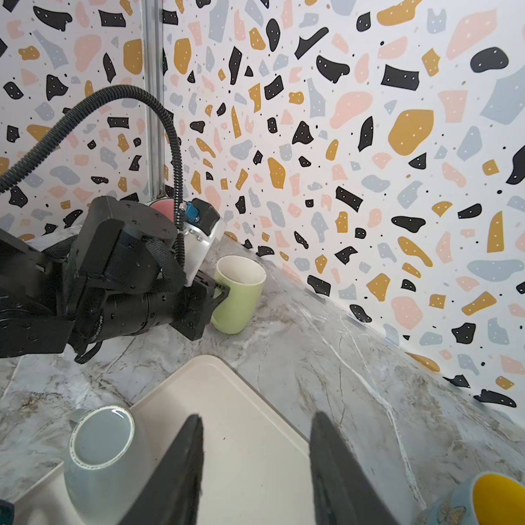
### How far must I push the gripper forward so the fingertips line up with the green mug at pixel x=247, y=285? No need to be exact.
~32 centimeters

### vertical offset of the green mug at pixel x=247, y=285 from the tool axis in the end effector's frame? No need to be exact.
down: 14 centimeters

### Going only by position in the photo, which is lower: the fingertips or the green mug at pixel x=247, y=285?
the fingertips

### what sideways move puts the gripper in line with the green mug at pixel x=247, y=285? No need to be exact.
left: 2 centimeters

